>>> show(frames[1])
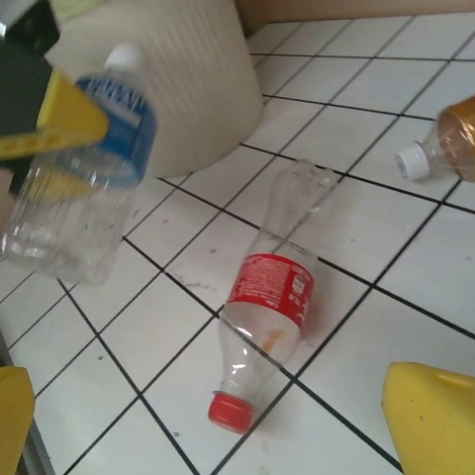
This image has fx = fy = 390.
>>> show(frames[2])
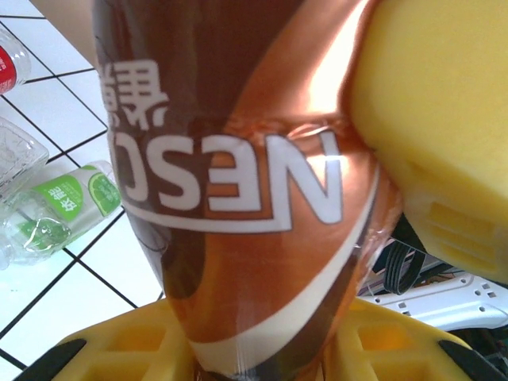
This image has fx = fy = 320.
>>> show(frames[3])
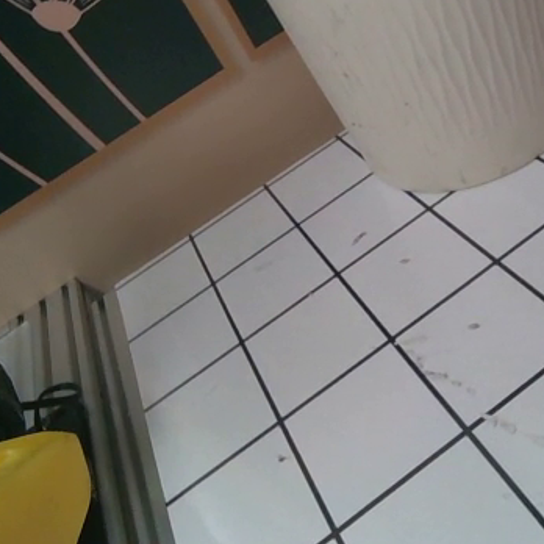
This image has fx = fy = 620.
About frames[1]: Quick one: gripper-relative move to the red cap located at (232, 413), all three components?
0.020 metres to the right, 0.146 metres down and 0.114 metres forward from the fingertips.
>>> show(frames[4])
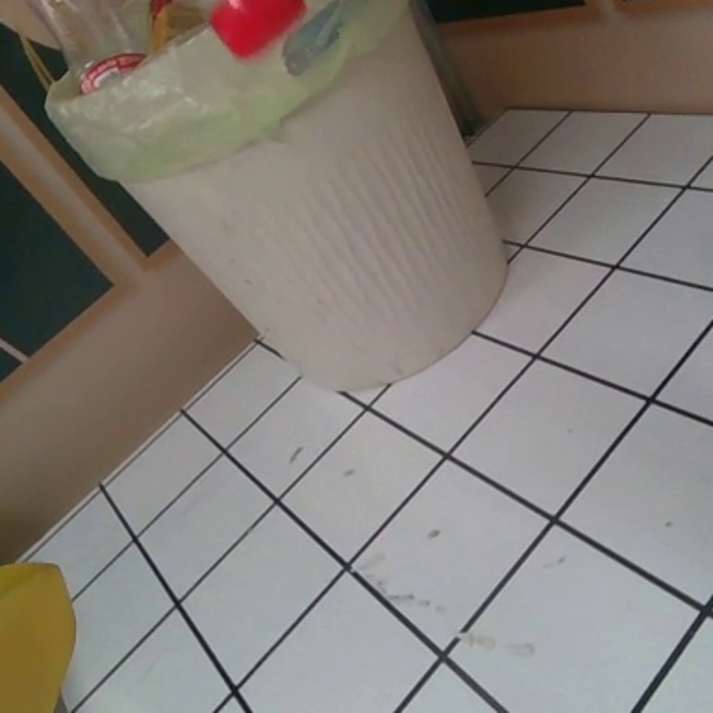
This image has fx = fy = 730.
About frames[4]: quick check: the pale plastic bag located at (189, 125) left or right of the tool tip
Should be left.
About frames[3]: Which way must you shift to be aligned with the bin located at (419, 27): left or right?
Right, judging by the image.
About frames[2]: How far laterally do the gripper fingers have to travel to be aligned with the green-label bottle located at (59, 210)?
0.172 metres to the left, approximately.
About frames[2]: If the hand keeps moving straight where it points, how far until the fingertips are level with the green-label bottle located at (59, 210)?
0.169 metres.
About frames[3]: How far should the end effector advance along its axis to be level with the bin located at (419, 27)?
Approx. 0.390 metres.
